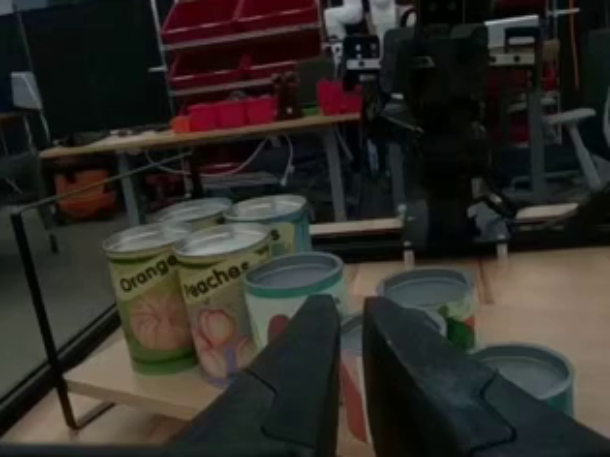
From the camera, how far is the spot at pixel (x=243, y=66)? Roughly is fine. Around 394 centimetres
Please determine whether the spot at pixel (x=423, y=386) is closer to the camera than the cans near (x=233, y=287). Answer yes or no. Yes
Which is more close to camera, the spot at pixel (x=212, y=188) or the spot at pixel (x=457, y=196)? The spot at pixel (x=457, y=196)
